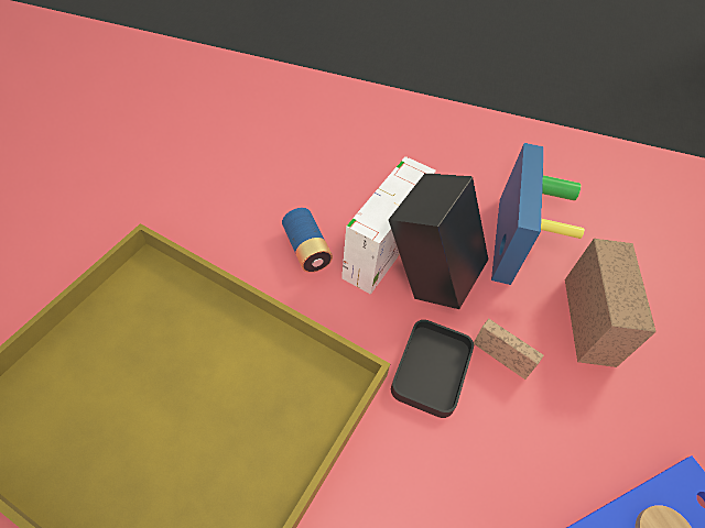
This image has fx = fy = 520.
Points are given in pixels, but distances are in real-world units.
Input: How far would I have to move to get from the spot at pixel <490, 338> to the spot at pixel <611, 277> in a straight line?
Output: About 0.119 meters.
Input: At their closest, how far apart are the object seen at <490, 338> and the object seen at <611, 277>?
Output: About 0.048 meters.
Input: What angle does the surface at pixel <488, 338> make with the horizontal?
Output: About 89°.
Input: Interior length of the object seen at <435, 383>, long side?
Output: About 0.077 meters.
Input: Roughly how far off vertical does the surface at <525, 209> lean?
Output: About 89°.
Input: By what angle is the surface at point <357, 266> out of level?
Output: About 90°.
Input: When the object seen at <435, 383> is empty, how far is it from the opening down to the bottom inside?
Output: About 0.011 meters.
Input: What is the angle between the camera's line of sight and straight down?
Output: About 36°.
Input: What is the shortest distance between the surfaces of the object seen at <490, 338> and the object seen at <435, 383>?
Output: About 0.005 meters.
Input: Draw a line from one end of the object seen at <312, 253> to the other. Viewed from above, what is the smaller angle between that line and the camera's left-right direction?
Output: About 67°.
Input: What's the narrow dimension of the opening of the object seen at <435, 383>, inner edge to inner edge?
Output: About 0.054 meters.
